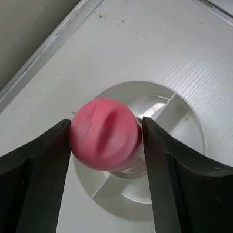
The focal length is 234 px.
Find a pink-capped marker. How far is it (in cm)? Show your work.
Pixel: (102, 141)
Opposite edges: (69, 132), (141, 137)
Size in the image = sqrt((141 - 69)^2 + (137 - 132)^2) = 72 px
True size ≈ 4.3 cm
Distance from the camera = focal length * true size / size in the image = 234 * 4.3 / 72 = 14.0 cm
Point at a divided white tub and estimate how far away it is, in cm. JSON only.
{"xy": [192, 127], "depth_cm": 32.3}
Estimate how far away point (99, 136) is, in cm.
13.3
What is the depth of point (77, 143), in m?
0.134
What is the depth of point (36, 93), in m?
0.427
